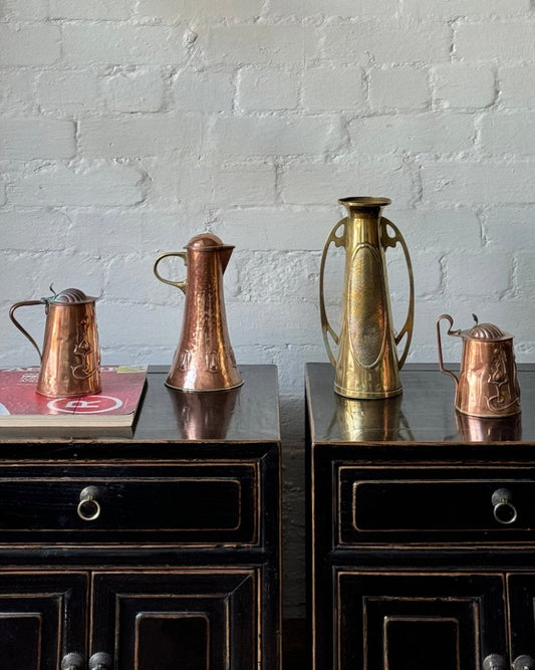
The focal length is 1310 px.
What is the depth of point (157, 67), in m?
2.078
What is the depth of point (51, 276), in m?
2.137
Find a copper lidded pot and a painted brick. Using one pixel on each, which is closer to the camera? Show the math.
Copper lidded pot: at (66, 345), depth ≈ 185.1 cm
Painted brick: at (77, 187), depth ≈ 210.9 cm
Depths: 185.1 < 210.9
Closer to the camera: copper lidded pot
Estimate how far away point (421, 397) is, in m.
1.908
